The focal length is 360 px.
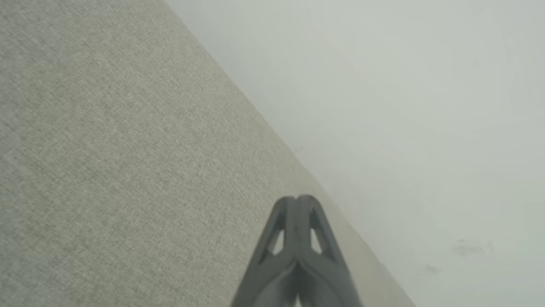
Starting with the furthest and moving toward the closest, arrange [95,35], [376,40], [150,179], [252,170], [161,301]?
[376,40], [252,170], [95,35], [150,179], [161,301]

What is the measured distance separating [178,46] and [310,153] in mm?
410

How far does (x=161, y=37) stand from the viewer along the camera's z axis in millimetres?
336

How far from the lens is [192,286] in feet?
0.71

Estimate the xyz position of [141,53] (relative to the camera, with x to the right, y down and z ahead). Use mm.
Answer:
(-100, -77, 297)

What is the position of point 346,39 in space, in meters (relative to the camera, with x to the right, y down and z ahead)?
(0.122, -0.186, 0.596)

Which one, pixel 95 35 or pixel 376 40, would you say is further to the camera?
pixel 376 40

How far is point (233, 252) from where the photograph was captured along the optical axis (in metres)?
0.26

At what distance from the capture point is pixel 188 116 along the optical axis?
0.30 metres

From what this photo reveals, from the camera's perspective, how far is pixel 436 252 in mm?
817

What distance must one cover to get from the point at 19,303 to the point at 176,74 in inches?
8.46

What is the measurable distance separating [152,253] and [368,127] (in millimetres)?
537

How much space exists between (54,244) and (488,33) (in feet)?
2.09

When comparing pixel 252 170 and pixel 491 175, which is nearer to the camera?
pixel 252 170

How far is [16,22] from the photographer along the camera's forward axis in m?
0.21

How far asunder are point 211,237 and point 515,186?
2.309 ft

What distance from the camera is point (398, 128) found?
665 millimetres

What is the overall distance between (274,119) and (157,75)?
1.317 feet

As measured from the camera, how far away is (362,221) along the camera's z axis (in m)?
0.80

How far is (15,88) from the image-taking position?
194 mm

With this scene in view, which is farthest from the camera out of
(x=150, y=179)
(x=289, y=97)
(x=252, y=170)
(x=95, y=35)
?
(x=289, y=97)

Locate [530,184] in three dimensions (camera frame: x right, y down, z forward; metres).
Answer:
(0.532, 0.061, 0.688)
